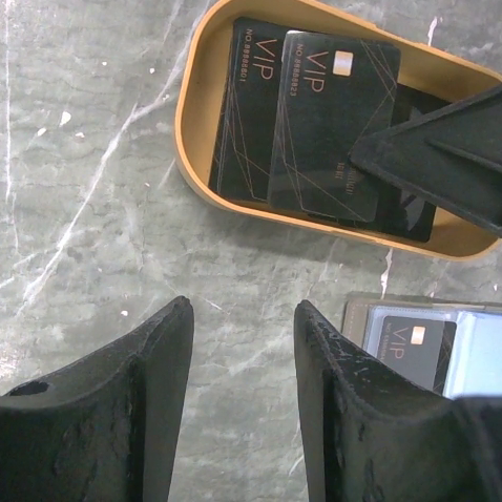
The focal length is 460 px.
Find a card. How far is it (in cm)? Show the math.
Pixel: (341, 70)
Edge pixels: (319, 214), (344, 37)
Size in pixels = sqrt((344 - 319)**2 + (214 - 37)**2) = 179 px
Actual size ~ 8.7 cm
Depth = focal length * actual size / size in pixels = 460 * 8.7 / 179 = 22.4 cm
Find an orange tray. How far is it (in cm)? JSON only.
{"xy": [443, 76], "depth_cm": 24.1}
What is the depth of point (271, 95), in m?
0.219
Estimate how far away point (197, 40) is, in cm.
19.0
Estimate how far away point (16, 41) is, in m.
0.213
